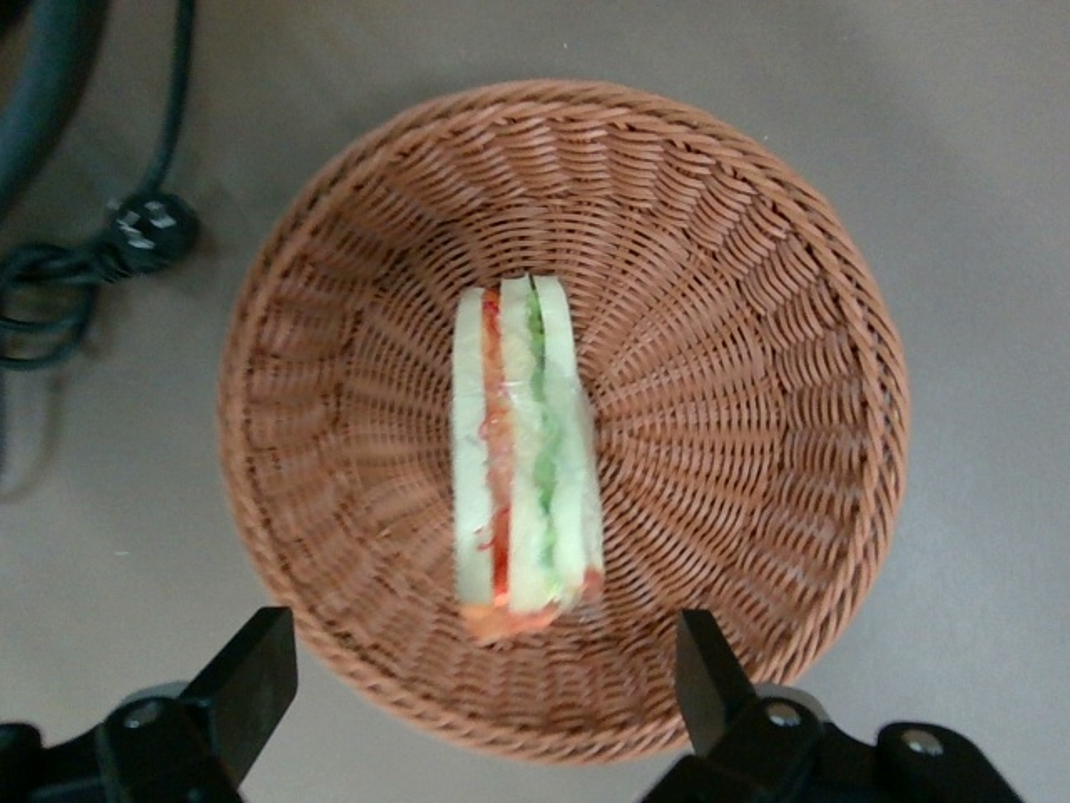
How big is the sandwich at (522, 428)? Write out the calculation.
Actual size ≈ 14.7 cm
Edge pixels: (516, 278), (532, 629)
Apparent size = √((532 − 516)² + (629 − 278)²) = 351 px
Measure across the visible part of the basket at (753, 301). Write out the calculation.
Actual size ≈ 28.8 cm
Edge pixels: (272, 586), (852, 248)
Apparent size = √((852 − 272)² + (586 − 248)²) = 671 px
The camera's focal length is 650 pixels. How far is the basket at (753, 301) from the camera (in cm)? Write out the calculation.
Distance = focal length × actual size / apparent size = 650 × 28.8 / 671 = 27.9 cm
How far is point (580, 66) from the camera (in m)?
0.300
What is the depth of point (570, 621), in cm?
32.2
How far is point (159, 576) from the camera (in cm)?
36.9
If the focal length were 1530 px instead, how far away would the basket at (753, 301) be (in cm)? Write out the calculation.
Distance = focal length × actual size / apparent size = 1530 × 28.8 / 671 = 65.7 cm
